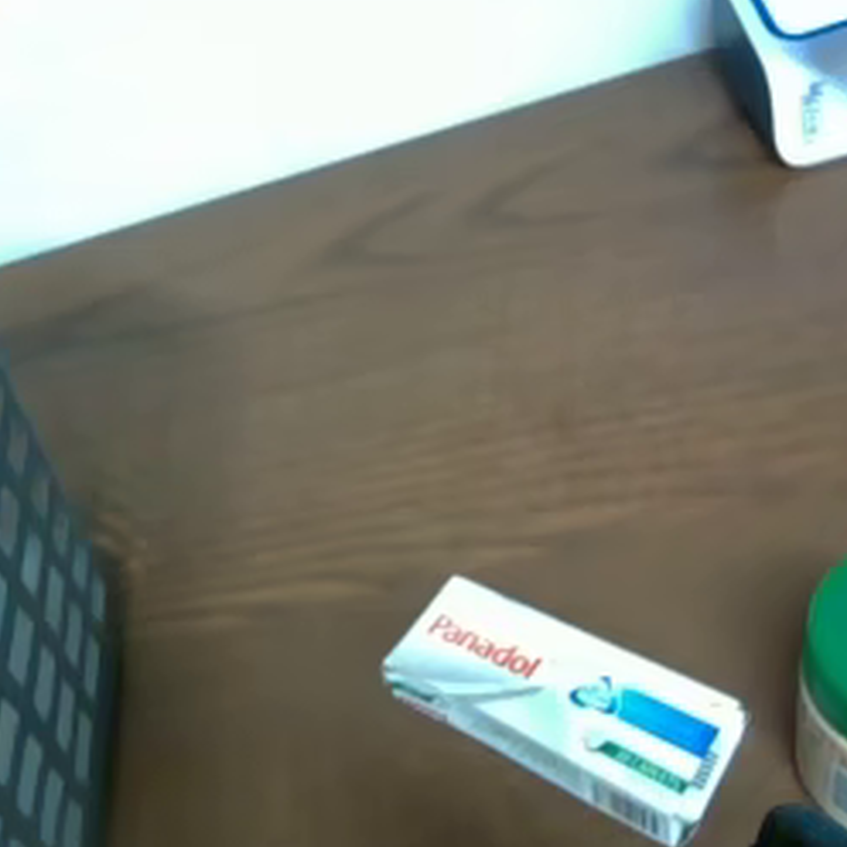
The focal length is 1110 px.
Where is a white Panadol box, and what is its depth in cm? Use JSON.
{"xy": [572, 705], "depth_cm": 38.9}
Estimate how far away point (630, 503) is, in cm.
47.4
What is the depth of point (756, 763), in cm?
38.7
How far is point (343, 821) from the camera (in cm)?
41.9
